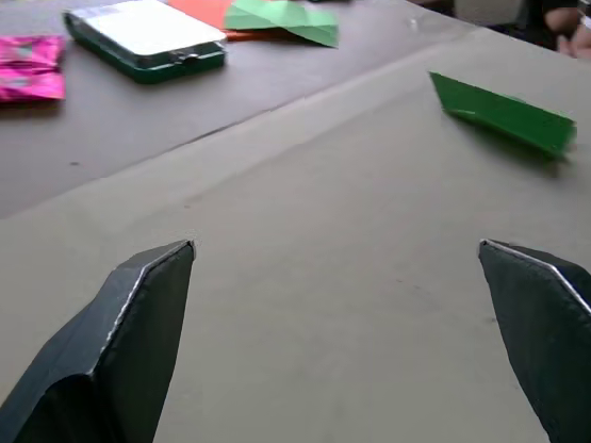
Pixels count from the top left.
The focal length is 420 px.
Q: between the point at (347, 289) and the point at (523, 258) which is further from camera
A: point at (347, 289)
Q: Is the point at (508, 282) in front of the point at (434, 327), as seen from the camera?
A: yes
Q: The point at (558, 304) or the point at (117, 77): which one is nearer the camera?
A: point at (558, 304)
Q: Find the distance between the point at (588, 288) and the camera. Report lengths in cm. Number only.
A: 7.0
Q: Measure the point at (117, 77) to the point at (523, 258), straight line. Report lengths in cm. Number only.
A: 42.5
